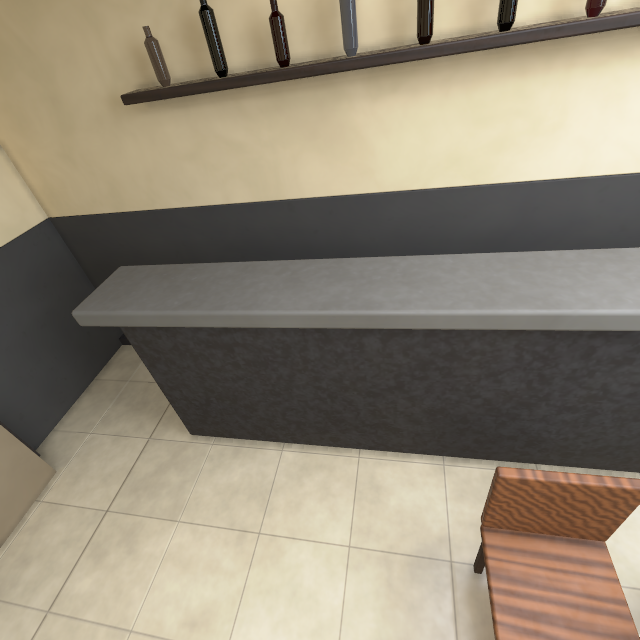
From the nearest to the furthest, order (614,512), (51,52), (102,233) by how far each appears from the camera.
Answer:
(614,512) → (51,52) → (102,233)

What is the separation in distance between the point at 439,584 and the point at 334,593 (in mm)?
498

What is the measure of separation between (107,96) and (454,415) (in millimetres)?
2636

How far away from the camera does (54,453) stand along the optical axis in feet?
8.691

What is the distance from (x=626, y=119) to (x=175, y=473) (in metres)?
3.158

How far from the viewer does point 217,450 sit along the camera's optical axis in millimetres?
2467

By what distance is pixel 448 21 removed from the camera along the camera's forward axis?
1649mm

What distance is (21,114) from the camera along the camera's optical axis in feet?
7.501

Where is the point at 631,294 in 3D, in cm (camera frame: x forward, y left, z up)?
(133.9, -113.2, 9.3)

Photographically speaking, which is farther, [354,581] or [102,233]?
[102,233]

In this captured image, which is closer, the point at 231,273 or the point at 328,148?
the point at 231,273

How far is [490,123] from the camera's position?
1.875 m

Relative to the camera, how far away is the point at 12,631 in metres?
1.845

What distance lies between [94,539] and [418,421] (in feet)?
6.507

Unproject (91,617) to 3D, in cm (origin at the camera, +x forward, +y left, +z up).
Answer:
(184.0, 114.1, -148.6)

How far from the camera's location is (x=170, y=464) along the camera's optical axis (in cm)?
243.9

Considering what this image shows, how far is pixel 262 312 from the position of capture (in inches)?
62.90

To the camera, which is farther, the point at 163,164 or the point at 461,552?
the point at 163,164

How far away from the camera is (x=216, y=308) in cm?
166.3

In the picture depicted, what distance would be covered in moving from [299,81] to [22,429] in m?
2.908

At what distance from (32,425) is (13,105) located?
2.127 meters

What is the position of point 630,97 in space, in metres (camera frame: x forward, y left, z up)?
(1.709, -1.441, 1.032)

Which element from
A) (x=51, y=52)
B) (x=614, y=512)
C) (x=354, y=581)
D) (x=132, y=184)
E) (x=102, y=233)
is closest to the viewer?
(x=614, y=512)
